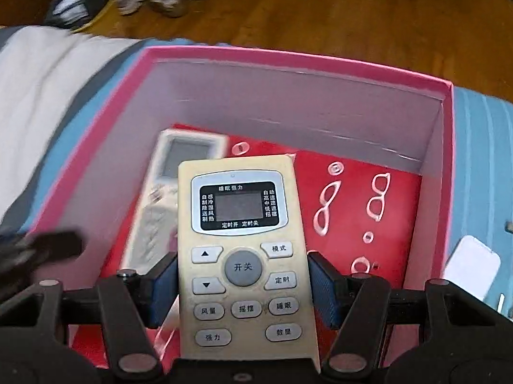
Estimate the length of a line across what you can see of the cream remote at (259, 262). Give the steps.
Actual span ≈ 4.5 cm
Edge pixels: (178, 265), (306, 261)
Apparent span = √((306 − 178)² + (265 − 261)²) = 128 px
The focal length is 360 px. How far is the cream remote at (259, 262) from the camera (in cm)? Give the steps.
Distance from the camera = focal length × actual span / apparent span = 360 × 4.5 / 128 = 12.7 cm
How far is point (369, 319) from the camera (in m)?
0.070
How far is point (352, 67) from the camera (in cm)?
19.0
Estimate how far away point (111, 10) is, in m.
0.905
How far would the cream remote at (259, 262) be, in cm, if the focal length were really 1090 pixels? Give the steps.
Distance from the camera = focal length × actual span / apparent span = 1090 × 4.5 / 128 = 38.3 cm
